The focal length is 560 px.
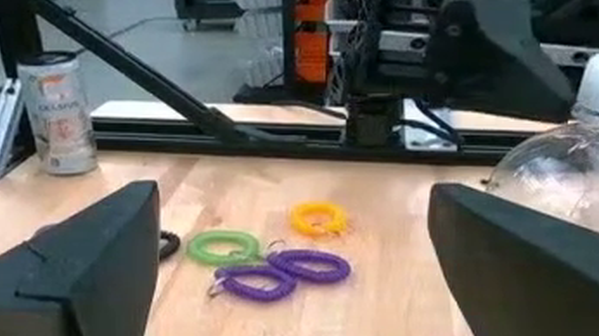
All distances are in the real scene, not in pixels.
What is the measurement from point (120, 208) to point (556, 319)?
0.06 metres

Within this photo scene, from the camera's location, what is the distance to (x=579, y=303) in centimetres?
8.1

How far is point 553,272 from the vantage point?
0.279 feet

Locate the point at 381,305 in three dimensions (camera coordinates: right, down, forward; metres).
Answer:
(0.060, 0.103, 0.473)

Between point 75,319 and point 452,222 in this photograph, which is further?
point 452,222

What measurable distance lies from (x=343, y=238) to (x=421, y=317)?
11.3 centimetres

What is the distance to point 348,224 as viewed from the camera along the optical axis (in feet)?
1.87

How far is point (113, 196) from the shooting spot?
0.10 meters

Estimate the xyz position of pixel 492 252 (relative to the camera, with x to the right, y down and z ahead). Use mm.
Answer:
(29, 13, 98)

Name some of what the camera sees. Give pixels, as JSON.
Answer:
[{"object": "small can", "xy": [57, 115]}]

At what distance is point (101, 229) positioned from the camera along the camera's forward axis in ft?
0.28

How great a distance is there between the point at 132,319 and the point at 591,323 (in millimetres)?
61

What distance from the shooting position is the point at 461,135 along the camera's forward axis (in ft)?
2.24

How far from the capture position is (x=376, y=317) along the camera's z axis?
460 mm

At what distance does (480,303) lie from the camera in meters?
0.10

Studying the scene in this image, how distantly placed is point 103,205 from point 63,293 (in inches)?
1.22
